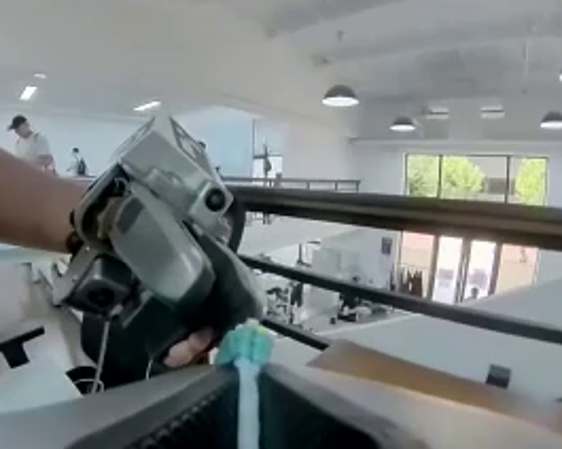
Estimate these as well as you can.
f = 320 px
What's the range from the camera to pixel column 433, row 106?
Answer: 233.2 inches
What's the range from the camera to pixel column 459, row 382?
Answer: 19.5 inches
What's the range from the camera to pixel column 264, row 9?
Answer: 173.2 inches
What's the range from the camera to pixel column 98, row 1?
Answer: 129.1 inches
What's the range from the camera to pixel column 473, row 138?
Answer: 222.5 inches
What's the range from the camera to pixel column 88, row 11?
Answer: 129.7 inches
